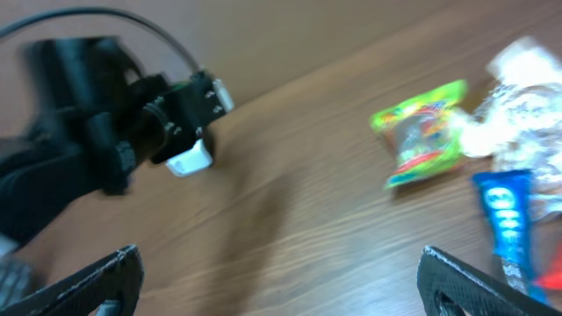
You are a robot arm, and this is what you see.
- What distance lies between the snack bag at pixel (422, 135) and the tips of the gripper?
- The snack bag at pixel (422, 135) sits 362 mm from the gripper's fingertips.
